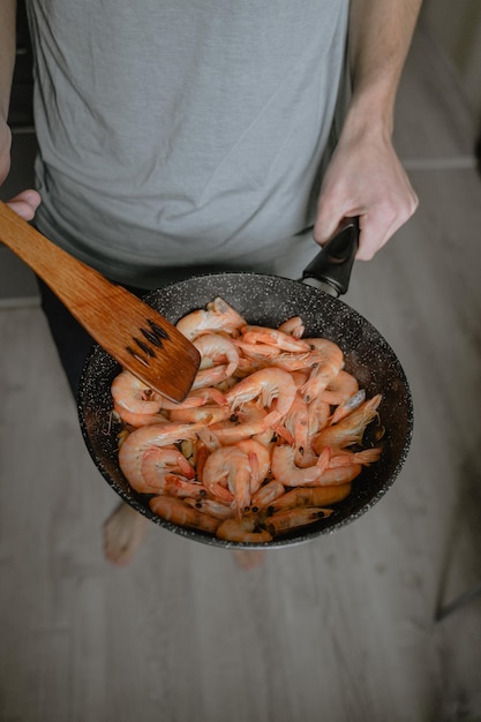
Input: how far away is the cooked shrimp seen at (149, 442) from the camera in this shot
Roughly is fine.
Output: 32 inches
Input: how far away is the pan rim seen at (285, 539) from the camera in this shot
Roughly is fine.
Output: 30 inches
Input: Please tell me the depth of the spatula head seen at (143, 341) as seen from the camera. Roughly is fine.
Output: 31 inches
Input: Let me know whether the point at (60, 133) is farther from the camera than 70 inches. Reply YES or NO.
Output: NO
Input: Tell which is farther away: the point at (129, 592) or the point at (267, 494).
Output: the point at (129, 592)
